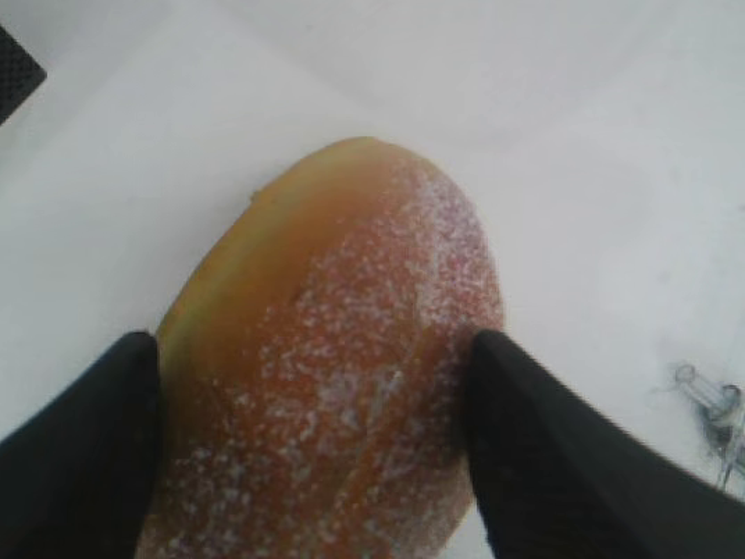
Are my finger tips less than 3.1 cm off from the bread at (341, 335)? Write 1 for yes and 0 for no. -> 1
